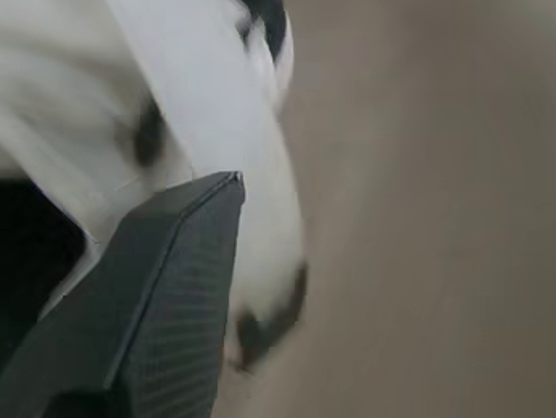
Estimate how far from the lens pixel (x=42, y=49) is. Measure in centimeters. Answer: 11.7 centimeters
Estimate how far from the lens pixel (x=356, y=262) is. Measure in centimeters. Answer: 18.3 centimeters
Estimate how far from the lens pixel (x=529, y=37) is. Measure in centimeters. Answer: 26.1 centimeters
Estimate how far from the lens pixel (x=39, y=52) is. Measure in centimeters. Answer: 11.7 centimeters
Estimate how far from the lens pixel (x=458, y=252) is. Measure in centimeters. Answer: 19.0 centimeters
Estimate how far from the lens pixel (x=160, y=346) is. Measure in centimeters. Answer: 6.9 centimeters
